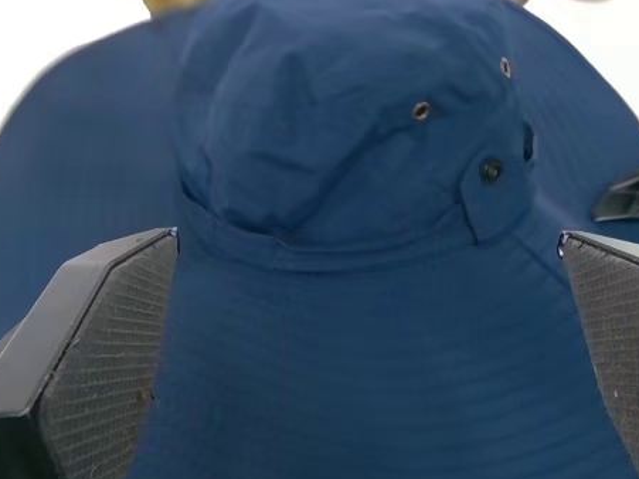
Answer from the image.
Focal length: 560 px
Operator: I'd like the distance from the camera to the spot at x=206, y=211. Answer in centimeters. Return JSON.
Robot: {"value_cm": 20.1}
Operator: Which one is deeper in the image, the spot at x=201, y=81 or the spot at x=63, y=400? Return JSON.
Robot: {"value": "spot at x=201, y=81"}
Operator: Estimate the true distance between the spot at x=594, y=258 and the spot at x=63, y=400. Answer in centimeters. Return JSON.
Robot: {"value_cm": 8.4}
